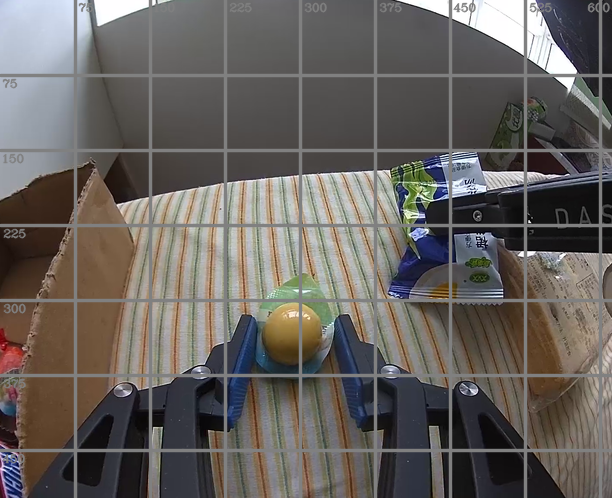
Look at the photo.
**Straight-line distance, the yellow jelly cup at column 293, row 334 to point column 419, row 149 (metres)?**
0.756 m

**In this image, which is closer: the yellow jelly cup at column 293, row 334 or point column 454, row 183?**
the yellow jelly cup at column 293, row 334

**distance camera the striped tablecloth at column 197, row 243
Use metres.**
0.151 m

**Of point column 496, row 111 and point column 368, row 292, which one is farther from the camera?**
point column 496, row 111

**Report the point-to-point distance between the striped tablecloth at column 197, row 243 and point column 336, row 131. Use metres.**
0.559 m

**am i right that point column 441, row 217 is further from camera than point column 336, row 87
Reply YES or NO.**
NO

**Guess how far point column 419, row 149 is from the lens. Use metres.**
0.693 m

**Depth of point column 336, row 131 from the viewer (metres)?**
0.609 m

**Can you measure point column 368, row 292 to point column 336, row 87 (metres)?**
0.542 m

